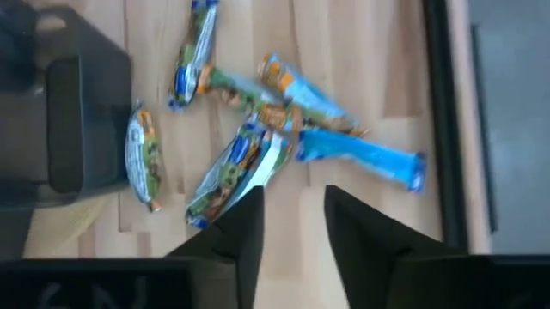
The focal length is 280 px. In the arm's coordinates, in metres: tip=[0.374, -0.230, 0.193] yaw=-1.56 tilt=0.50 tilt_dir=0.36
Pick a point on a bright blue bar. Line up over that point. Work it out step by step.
Bright blue bar: pixel (365, 154)
Going straight down, the gripper lands at: (316, 189)
Gap right in the image ≈ 0.047 m
Gap up in the image ≈ 0.034 m
Image right, in the arm's axes = (cos(yaw), sin(yaw)) = (cos(-1.56), sin(-1.56)) = (0.011, -1.000)
Image up, in the arm's axes = (-sin(yaw), cos(yaw)) = (1.000, 0.011)
Move = gap right × image right + gap up × image up = 0.047 × (0.011, -1.000) + 0.034 × (1.000, 0.011) = (0.035, -0.047) m
New position = tip + move = (0.374, -0.230) + (0.035, -0.047) = (0.409, -0.277) m
Distance to move = √(0.035² + (-0.047)²) = 0.059 m
Lined up before the move (within 0.02 m)? 0.059 ≥ 0.02, so no
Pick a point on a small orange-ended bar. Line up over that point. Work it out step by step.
Small orange-ended bar: pixel (144, 156)
Going straight down, the gripper lands at: (316, 189)
Gap right in the image ≈ -0.191 m
Gap up in the image ≈ 0.035 m
Image right, in the arm's axes = (cos(yaw), sin(yaw)) = (cos(-1.56), sin(-1.56)) = (0.011, -1.000)
Image up, in the arm's axes = (-sin(yaw), cos(yaw)) = (1.000, 0.011)
Move = gap right × image right + gap up × image up = -0.191 × (0.011, -1.000) + 0.035 × (1.000, 0.011) = (0.033, 0.191) m
New position = tip + move = (0.374, -0.230) + (0.033, 0.191) = (0.407, -0.039) m
Distance to move = √(0.033² + 0.191²) = 0.194 m
Lined up before the move (within 0.02 m)? 0.194 ≥ 0.02, so no
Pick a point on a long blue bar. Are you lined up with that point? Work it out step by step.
Long blue bar: pixel (193, 52)
Going straight down, the gripper lands at: (316, 189)
Gap right in the image ≈ -0.132 m
Gap up in the image ≈ 0.150 m
Image right, in the arm's axes = (cos(yaw), sin(yaw)) = (cos(-1.56), sin(-1.56)) = (0.011, -1.000)
Image up, in the arm's axes = (-sin(yaw), cos(yaw)) = (1.000, 0.011)
Move = gap right × image right + gap up × image up = -0.132 × (0.011, -1.000) + 0.150 × (1.000, 0.011) = (0.149, 0.134) m
New position = tip + move = (0.374, -0.230) + (0.149, 0.134) = (0.523, -0.096) m
Distance to move = √(0.149² + 0.134²) = 0.200 m
Lined up (within 0.02 m)? 0.200 ≥ 0.02, so no
